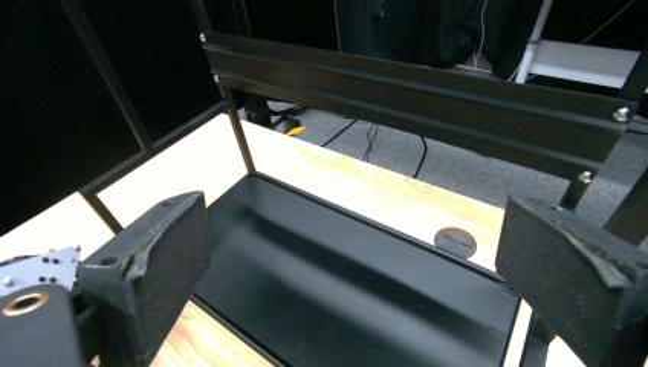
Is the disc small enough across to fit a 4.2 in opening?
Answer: yes
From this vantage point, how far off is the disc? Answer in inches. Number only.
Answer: 15
